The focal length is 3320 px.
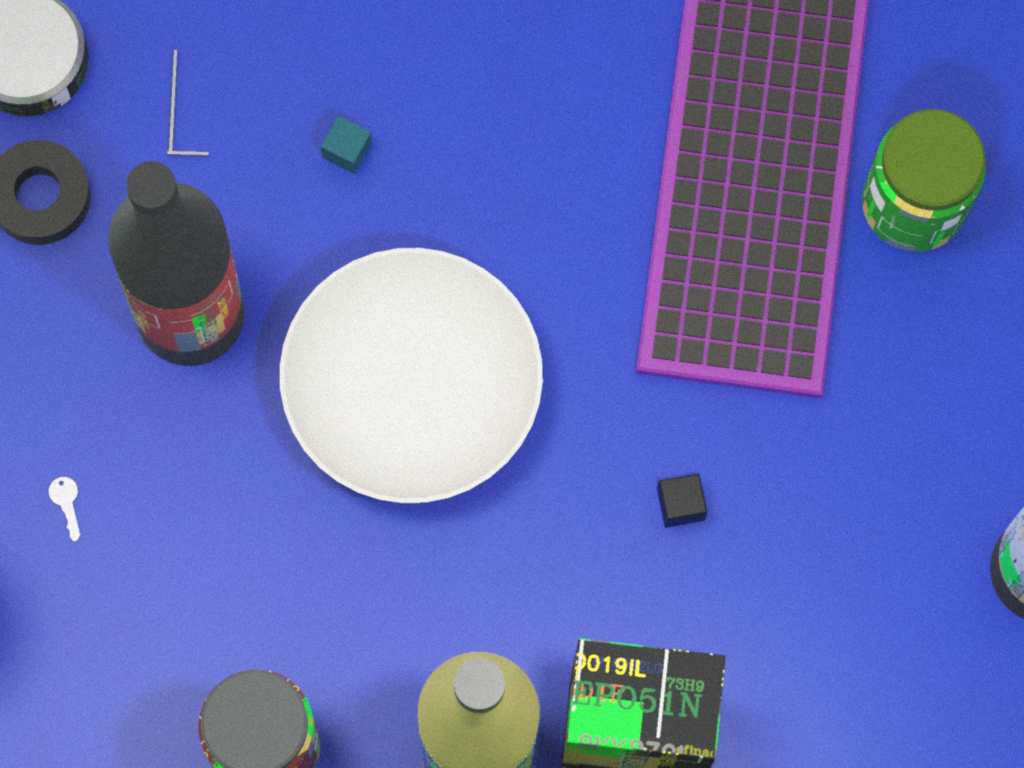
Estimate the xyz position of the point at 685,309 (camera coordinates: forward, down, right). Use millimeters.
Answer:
(2309, -52, 121)

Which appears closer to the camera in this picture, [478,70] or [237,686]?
[237,686]

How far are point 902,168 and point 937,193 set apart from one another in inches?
1.14

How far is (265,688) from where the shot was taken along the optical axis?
6.966ft

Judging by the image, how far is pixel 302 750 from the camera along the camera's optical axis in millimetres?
2132

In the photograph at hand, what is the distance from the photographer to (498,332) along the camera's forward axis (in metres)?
2.292

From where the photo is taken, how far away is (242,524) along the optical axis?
2.282 metres

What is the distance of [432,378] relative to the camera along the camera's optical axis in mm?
2305

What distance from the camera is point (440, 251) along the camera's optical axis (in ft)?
7.472

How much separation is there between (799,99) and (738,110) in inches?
1.72

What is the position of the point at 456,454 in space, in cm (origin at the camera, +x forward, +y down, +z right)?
(228.5, 4.8, -3.8)

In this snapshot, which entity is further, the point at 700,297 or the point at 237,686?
the point at 700,297

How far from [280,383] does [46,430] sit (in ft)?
0.568

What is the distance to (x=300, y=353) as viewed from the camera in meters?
2.275

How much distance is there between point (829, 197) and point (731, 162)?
0.239 feet

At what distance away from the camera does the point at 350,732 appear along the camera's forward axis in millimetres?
2248
